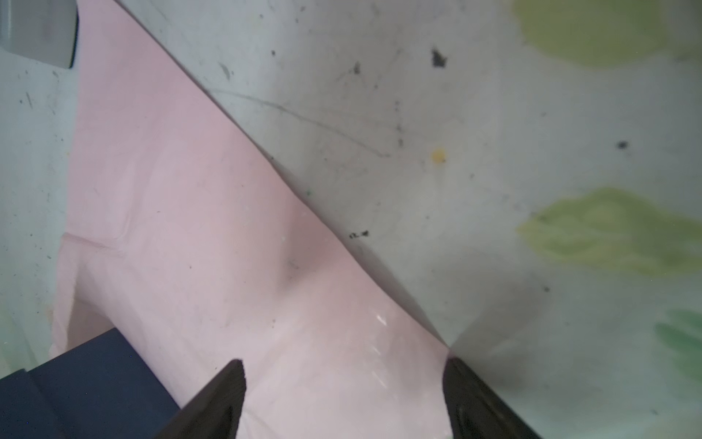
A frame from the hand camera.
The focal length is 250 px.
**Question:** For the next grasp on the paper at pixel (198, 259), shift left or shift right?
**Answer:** Left.

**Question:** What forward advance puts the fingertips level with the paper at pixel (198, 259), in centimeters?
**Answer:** Around 5.8 centimeters.

